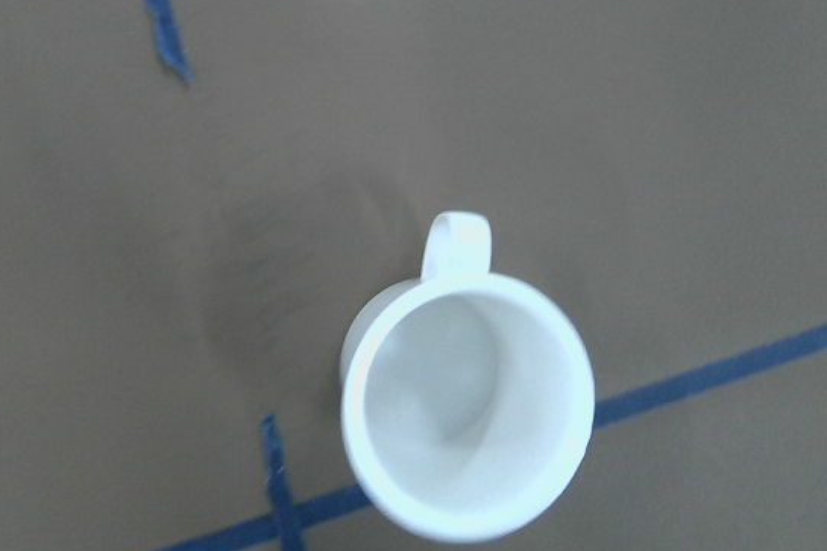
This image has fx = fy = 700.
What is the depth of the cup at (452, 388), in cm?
24.2
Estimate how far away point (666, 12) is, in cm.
29.7
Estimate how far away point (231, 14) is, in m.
0.279
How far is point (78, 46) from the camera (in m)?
0.272
